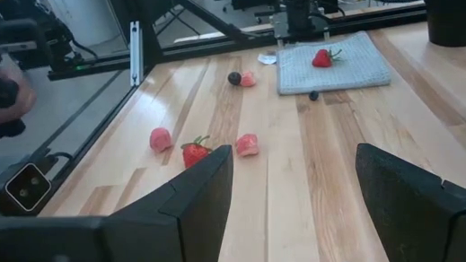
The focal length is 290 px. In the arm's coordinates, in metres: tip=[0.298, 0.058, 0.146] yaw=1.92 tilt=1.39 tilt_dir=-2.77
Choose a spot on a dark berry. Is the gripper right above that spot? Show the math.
Dark berry: pixel (233, 77)
Going straight down, the gripper lands: below the picture
Gap right in the picture ≈ -0.091 m
Gap up in the picture ≈ 0.396 m
Picture right, in the arm's axes = (cos(yaw), sin(yaw)) = (cos(1.92), sin(1.92)) = (-0.342, 0.940)
Picture up, in the arm's axes = (-sin(yaw), cos(yaw)) = (-0.940, -0.342)
Move = gap right * picture right + gap up * picture up = -0.091 * (-0.342, 0.940) + 0.396 * (-0.940, -0.342) = (-0.341, -0.221) m
Goal = tip + move = (0.298, 0.058) + (-0.341, -0.221) = (-0.043, -0.163) m
Distance to move = sqrt((-0.341)^2 + (-0.221)^2) = 0.406 m
Lined up (within 0.02 m)? 0.406 >= 0.02, so no
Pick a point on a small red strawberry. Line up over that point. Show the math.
Small red strawberry: pixel (323, 59)
Going straight down, the gripper lands: below the picture
Gap right in the picture ≈ 0.073 m
Gap up in the picture ≈ 0.401 m
Picture right, in the arm's axes = (cos(yaw), sin(yaw)) = (cos(1.92), sin(1.92)) = (-0.342, 0.940)
Picture up, in the arm's axes = (-sin(yaw), cos(yaw)) = (-0.940, -0.342)
Move = gap right * picture right + gap up * picture up = 0.073 * (-0.342, 0.940) + 0.401 * (-0.940, -0.342) = (-0.402, -0.069) m
Goal = tip + move = (0.298, 0.058) + (-0.402, -0.069) = (-0.104, -0.011) m
Distance to move = sqrt((-0.402)^2 + (-0.069)^2) = 0.408 m
Lined up to begin with (within 0.02 m)? 0.408 >= 0.02, so no
